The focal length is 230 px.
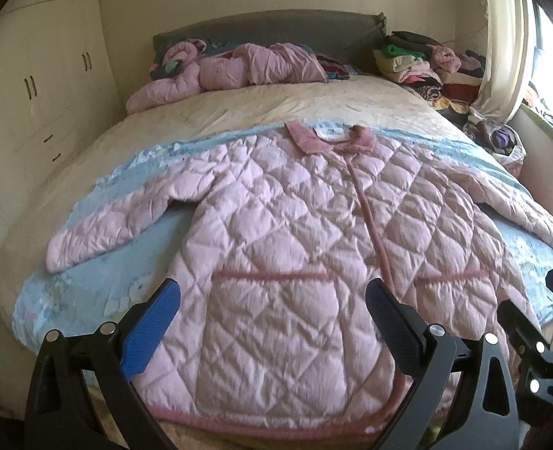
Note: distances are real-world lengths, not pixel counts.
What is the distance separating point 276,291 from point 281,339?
0.05 metres

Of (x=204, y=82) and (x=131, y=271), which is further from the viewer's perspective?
(x=204, y=82)

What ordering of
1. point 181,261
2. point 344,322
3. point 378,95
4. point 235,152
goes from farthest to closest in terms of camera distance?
1. point 378,95
2. point 235,152
3. point 181,261
4. point 344,322

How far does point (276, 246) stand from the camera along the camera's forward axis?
0.29 m

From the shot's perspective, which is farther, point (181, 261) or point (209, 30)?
point (209, 30)

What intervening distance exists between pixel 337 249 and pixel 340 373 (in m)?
0.15

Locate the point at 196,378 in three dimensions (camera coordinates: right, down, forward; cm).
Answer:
(-8.1, 15.9, 18.5)

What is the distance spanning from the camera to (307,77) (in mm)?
1161

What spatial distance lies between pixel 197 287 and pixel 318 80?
4.540 feet

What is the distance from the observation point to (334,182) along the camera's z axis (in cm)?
40.5

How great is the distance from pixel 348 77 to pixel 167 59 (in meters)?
1.31

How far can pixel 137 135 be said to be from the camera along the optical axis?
839 millimetres

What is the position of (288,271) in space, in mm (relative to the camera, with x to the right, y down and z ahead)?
(14, 54, 260)

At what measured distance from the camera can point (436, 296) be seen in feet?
0.70

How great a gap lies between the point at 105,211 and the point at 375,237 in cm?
50.7

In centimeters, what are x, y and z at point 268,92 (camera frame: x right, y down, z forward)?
(-4.2, -69.4, 105.4)

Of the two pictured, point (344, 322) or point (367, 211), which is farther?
point (367, 211)

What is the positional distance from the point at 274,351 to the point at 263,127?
0.58m

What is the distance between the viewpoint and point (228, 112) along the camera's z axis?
2.797ft

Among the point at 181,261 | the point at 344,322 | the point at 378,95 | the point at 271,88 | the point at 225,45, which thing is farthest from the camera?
the point at 225,45

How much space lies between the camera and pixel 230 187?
0.38 m

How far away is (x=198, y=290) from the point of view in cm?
25.3

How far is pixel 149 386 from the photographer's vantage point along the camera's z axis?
172 mm
